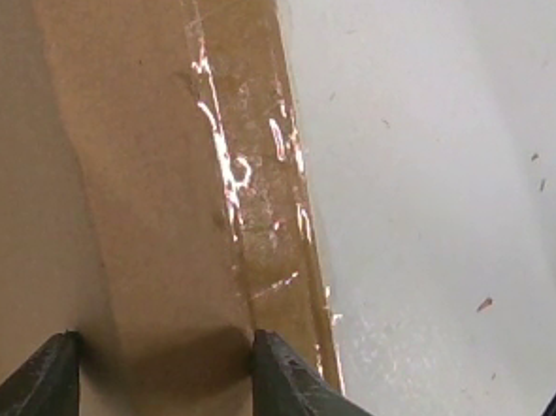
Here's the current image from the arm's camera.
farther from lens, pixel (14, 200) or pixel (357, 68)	pixel (357, 68)
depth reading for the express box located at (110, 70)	12.0cm
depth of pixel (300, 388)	10.9cm
